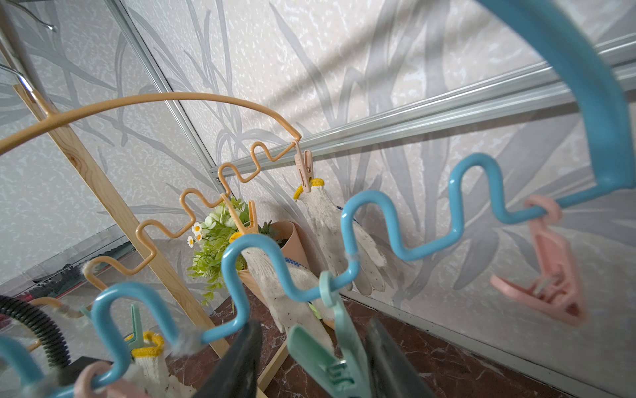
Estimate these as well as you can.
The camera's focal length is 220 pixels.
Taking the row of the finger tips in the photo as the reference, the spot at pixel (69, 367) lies below it.
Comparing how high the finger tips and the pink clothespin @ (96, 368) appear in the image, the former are higher.
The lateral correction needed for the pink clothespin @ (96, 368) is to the left.
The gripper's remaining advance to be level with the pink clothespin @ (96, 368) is 1.6 centimeters.
